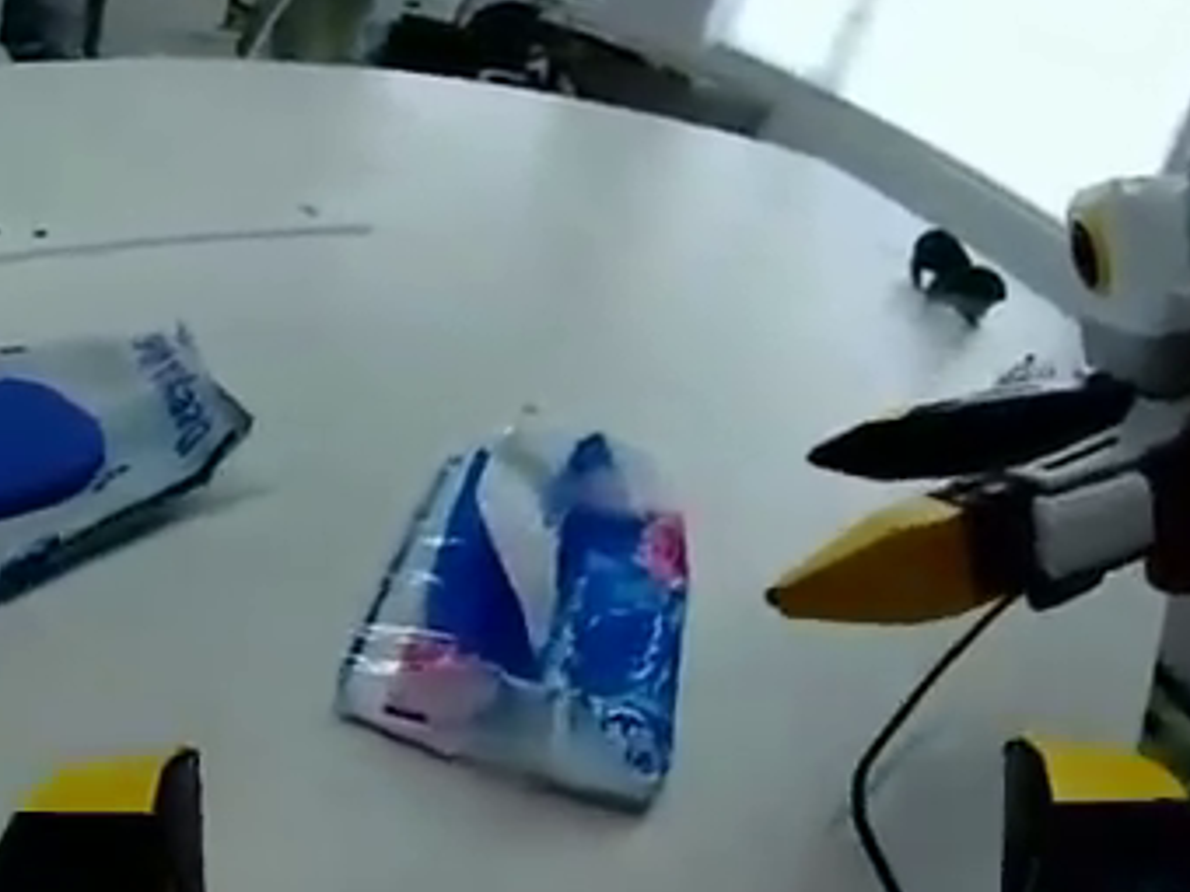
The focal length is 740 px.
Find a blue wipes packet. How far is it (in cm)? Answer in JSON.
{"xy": [519, 638], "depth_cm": 20.6}
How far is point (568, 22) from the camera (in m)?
2.795
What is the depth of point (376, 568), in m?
0.260
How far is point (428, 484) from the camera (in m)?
0.305
